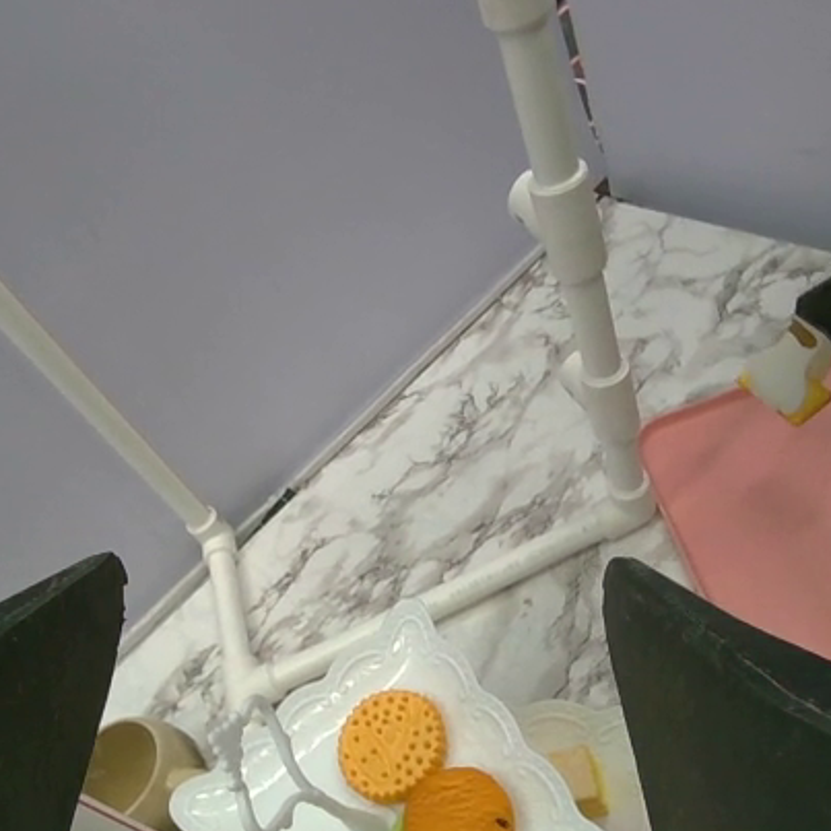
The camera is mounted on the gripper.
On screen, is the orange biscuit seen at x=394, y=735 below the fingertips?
Yes
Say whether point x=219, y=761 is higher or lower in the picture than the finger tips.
Lower
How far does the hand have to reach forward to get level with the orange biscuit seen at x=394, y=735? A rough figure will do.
Roughly 5 centimeters
